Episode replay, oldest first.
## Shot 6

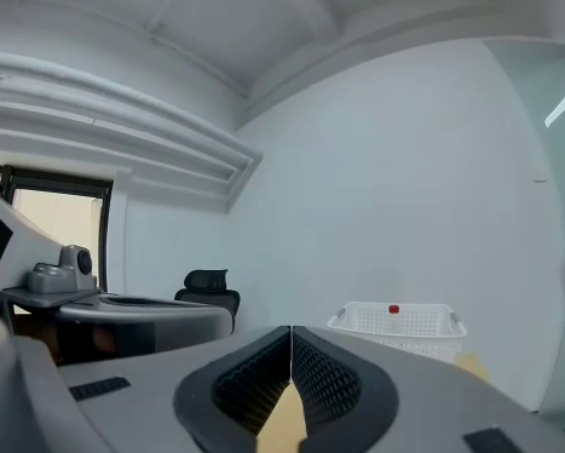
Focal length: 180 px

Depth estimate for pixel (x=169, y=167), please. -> About 1.39 metres from the camera.
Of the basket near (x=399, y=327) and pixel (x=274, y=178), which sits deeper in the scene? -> Farther: pixel (x=274, y=178)
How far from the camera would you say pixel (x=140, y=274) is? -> 1.16 metres from the camera.
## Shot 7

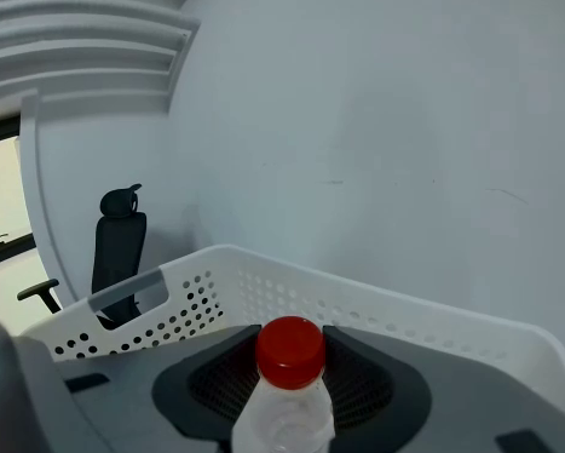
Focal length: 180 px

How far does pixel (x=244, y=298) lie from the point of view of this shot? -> 0.23 metres, roughly.
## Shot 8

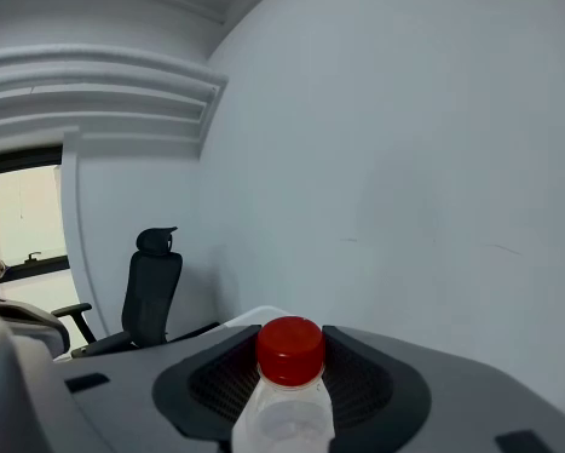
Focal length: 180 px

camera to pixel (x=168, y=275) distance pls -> Pixel (x=168, y=275) sits about 0.87 metres away.
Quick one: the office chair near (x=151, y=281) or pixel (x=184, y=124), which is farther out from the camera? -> Pixel (x=184, y=124), it's more distant.
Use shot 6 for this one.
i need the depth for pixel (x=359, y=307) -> 0.64 metres.
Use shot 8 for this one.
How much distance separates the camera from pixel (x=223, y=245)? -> Somewhere near 1.25 metres.
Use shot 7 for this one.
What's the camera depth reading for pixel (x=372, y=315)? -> Roughly 0.13 metres.
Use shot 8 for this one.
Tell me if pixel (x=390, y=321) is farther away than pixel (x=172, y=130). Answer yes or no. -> no
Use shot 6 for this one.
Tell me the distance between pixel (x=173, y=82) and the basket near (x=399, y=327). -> It's about 2.43 metres.
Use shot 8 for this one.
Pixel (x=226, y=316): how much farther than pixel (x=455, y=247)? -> About 1.04 metres further away.
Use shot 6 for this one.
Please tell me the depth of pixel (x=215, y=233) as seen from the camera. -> About 1.73 metres.
